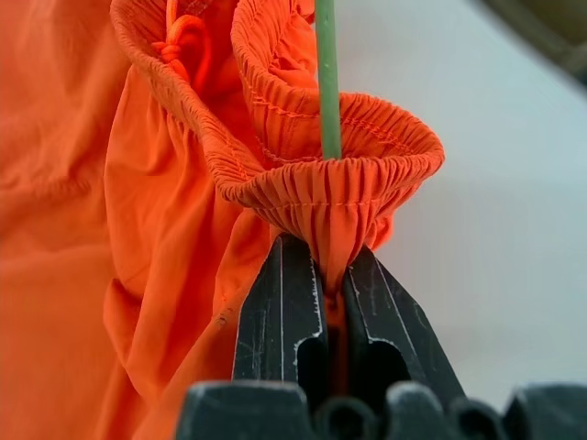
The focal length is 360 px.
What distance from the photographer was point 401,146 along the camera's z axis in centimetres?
8.6

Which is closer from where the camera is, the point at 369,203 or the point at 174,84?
the point at 369,203

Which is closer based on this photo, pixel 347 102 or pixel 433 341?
pixel 433 341

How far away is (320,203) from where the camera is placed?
6.7cm

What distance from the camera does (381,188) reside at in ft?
0.22

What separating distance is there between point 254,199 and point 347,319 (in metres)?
0.03

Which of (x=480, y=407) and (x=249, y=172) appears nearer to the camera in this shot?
(x=480, y=407)

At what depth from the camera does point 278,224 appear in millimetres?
76

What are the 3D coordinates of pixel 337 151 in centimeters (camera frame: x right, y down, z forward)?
(1.1, -1.5, 8.4)

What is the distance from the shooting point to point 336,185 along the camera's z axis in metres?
0.07

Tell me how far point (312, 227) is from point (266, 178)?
1.3cm

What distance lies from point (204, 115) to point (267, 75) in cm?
2.4

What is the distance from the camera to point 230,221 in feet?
0.39

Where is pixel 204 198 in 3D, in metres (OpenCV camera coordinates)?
(-0.028, -0.007, 0.125)

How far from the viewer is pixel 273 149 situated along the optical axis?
4.07 inches

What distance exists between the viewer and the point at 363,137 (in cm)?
9.2

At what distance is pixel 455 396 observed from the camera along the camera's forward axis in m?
0.06

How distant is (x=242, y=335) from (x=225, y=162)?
0.05 meters

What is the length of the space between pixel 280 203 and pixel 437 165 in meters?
0.03

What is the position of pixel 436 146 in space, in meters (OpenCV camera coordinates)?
(0.033, -0.016, 0.079)

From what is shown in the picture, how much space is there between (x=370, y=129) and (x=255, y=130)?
0.04m
